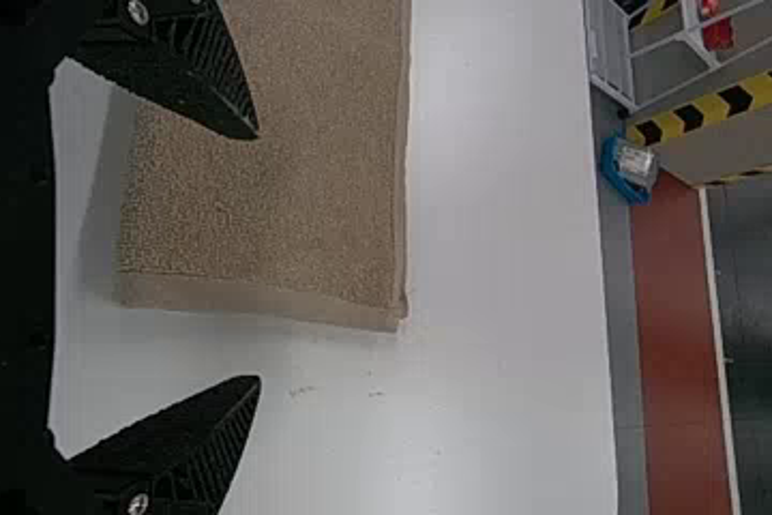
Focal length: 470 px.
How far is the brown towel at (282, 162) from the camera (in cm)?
28.0
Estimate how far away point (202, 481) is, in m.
0.14
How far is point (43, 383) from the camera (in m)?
0.10
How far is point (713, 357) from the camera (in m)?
2.54
